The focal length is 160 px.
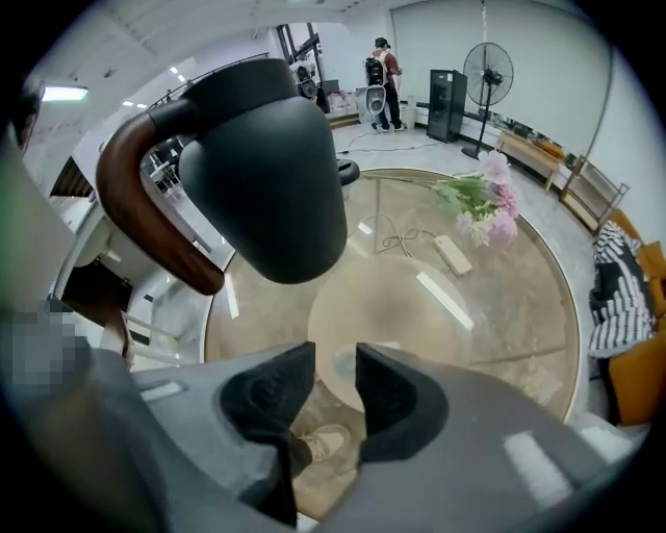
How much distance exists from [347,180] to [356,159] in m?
1.64

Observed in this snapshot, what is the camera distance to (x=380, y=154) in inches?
59.42

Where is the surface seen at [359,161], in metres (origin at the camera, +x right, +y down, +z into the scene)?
(0.284, -1.088, 1.450)

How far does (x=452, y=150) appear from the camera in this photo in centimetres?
147.1

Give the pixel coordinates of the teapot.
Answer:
(266, 171)

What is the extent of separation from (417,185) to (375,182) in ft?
0.33

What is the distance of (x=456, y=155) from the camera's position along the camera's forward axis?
136.9 centimetres

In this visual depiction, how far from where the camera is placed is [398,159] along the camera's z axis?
1.38 meters

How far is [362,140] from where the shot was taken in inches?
76.78

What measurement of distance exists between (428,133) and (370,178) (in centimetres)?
277.8

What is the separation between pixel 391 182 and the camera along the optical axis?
32.9cm

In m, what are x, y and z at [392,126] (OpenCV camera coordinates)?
(1.106, -2.549, 2.194)

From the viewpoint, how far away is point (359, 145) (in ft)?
5.92

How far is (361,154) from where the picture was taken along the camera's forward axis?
1.58 meters
